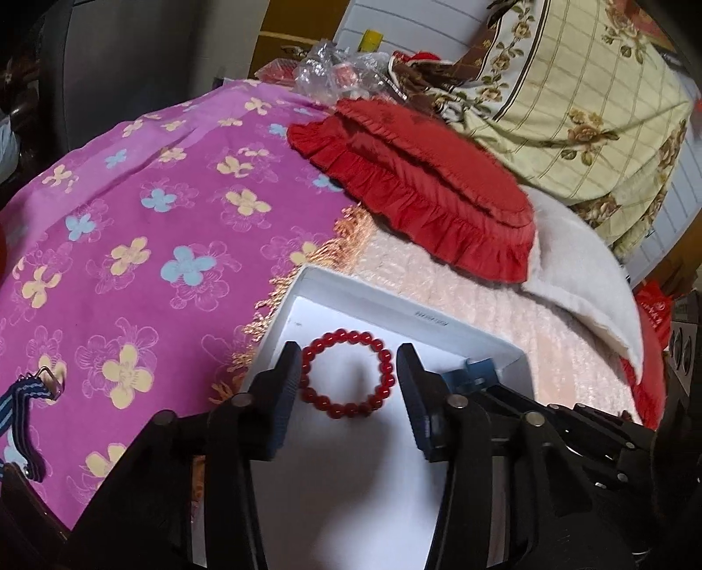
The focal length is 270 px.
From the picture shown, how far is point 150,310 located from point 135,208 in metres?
0.12

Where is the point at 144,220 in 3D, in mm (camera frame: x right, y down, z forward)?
(-179, -59, 184)

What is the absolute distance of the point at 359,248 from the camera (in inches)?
9.78

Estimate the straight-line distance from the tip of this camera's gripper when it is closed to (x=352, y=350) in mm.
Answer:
48

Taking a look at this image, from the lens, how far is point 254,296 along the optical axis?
185mm

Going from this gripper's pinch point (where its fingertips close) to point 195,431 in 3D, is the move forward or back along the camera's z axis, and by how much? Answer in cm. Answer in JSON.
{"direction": "back", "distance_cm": 6.6}

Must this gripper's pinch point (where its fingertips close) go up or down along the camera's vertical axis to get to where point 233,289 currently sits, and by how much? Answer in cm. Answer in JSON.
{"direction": "up", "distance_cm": 3.3}

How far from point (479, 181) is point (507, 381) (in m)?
0.22

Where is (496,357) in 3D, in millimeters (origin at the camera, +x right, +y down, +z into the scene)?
(130, 61, 202)

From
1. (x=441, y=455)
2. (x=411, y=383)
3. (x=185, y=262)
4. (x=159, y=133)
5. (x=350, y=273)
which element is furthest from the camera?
(x=159, y=133)

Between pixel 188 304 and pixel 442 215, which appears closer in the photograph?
pixel 188 304

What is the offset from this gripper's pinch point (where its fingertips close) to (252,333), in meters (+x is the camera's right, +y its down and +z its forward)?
(-0.061, -0.004, 0.037)

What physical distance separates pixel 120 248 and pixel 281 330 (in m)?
0.15

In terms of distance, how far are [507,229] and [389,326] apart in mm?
196

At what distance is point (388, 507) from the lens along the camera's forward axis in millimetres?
118

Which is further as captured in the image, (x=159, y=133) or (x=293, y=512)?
(x=159, y=133)

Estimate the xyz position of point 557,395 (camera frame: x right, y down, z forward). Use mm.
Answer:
(245, 127, 223)

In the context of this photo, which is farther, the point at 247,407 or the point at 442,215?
the point at 442,215

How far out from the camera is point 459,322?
0.18 meters

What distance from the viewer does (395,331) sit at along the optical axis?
0.20 metres

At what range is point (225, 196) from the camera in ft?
0.77

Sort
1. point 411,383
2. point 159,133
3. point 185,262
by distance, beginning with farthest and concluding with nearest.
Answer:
1. point 159,133
2. point 185,262
3. point 411,383

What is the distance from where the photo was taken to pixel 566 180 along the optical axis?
0.54m

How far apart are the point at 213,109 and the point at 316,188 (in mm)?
242

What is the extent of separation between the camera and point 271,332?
0.15 metres

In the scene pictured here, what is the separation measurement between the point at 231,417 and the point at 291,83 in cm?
68.3

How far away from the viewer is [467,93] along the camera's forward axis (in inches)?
23.39
